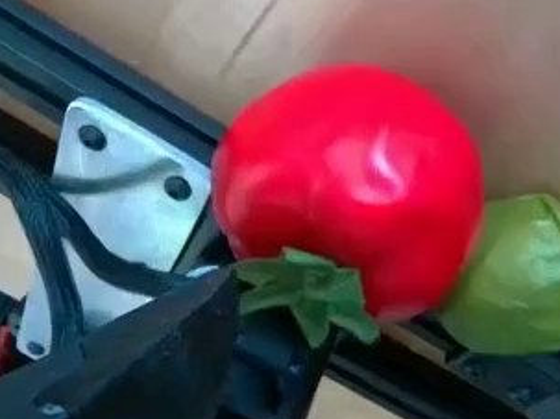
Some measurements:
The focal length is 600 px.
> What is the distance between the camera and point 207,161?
0.197 m
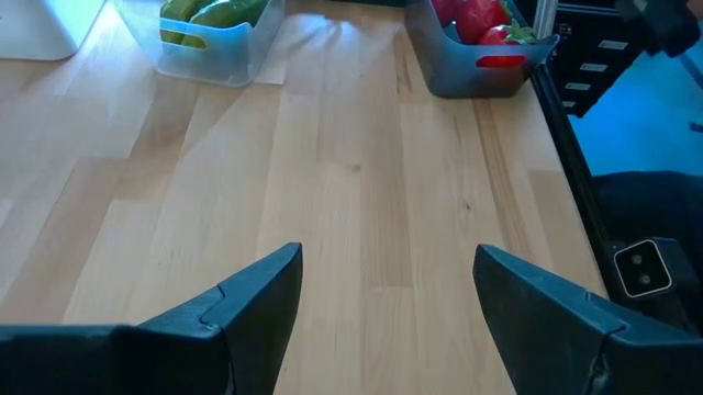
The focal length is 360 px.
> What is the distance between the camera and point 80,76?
0.405 m
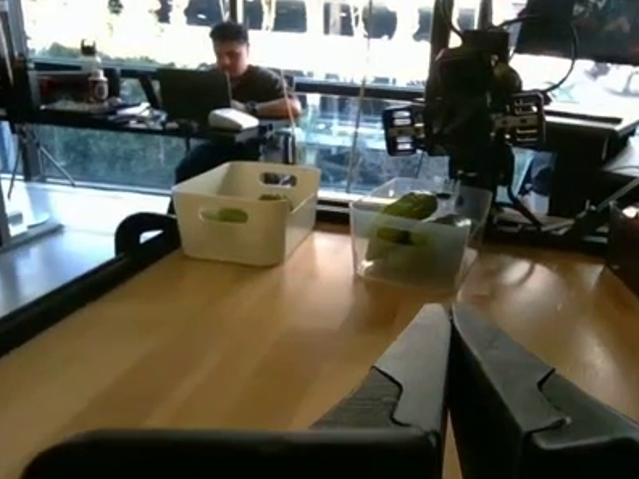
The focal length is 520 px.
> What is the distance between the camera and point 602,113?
1.027 m
